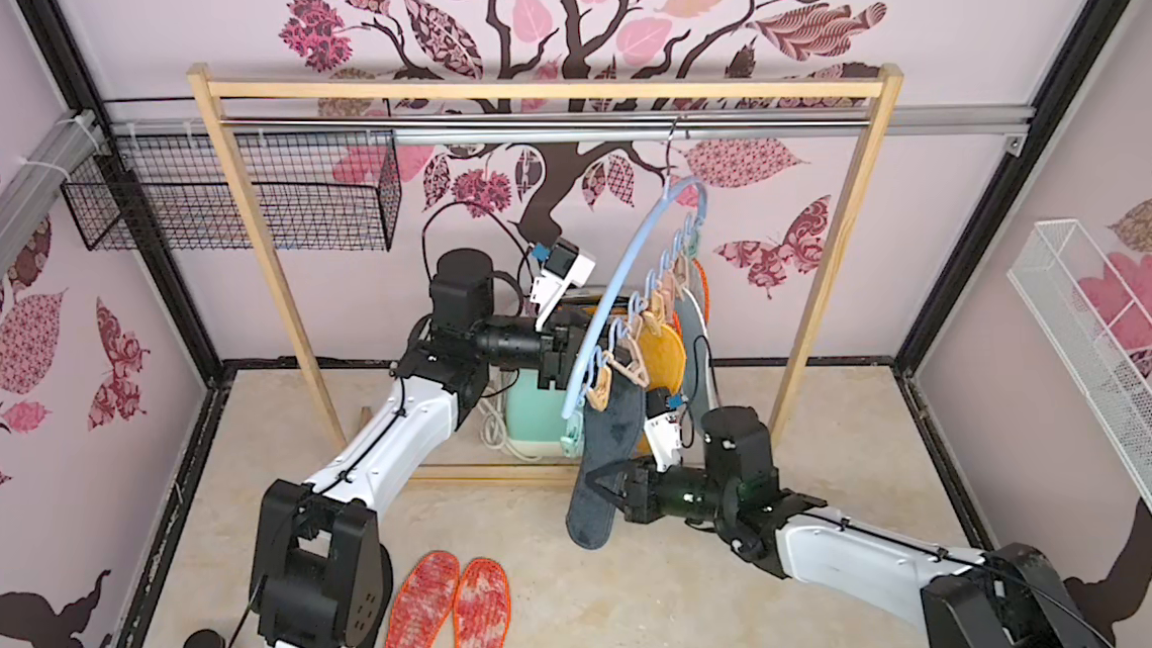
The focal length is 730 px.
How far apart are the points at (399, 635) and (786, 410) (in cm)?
57.1
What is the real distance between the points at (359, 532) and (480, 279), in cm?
29.5
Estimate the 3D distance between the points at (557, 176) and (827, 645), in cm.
72.0
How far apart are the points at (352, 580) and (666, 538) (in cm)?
56.5
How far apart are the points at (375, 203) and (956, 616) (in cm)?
69.7
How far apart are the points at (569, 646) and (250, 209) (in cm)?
62.6
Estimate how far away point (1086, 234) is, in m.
0.88
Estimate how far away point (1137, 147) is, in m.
0.78
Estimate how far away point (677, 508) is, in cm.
80.0
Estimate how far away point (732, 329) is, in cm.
112.2
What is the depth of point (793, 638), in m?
0.93
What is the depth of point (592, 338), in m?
0.64
